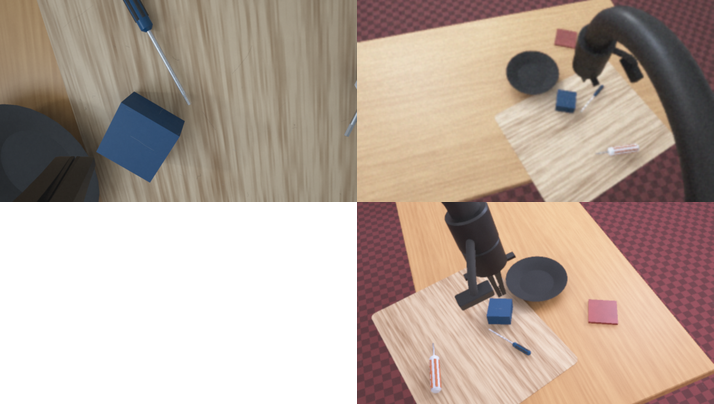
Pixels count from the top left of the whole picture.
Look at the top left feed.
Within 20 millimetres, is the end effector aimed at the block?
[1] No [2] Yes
1

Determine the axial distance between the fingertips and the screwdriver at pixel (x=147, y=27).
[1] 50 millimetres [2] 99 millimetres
2

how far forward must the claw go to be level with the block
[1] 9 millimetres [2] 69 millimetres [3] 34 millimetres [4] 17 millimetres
2

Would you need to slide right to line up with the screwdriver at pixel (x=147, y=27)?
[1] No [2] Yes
2

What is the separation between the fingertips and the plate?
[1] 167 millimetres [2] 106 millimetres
1

